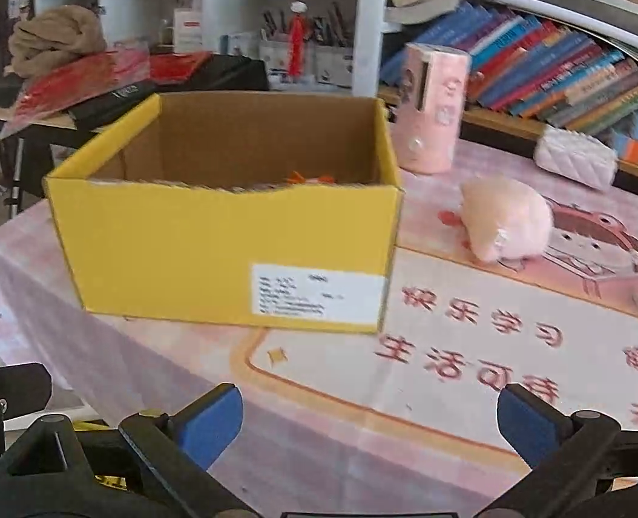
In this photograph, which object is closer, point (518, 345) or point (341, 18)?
point (518, 345)

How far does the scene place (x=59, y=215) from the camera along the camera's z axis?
0.900ft

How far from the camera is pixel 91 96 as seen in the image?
2.459ft

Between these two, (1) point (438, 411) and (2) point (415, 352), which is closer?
(1) point (438, 411)

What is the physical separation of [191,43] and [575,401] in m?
1.034

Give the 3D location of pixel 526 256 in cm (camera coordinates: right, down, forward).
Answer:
(19.0, -0.4, 38.6)

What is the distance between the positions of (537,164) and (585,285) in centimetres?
31.4

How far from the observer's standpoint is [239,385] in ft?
0.915

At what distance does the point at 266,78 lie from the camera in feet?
2.819

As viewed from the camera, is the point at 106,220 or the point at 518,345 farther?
the point at 518,345

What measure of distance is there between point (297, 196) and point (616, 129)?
64.5 centimetres

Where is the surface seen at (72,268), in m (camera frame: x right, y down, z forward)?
(-0.184, 0.005, 0.302)

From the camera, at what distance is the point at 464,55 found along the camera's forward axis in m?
0.485

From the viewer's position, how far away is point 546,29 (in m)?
0.616

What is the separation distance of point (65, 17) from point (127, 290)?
43.65 inches

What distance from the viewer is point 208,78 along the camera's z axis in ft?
2.536

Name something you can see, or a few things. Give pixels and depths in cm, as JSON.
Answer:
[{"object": "white quilted pouch", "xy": [575, 155], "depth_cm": 55.7}, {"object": "open yellow cardboard box", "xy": [227, 255], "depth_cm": 28.9}, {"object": "pink cylinder", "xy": [434, 106], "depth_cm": 51.0}, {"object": "pink plush toy", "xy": [505, 219], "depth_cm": 36.1}, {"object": "bookshelf", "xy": [597, 60], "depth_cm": 59.2}]

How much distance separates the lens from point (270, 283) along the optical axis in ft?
0.989
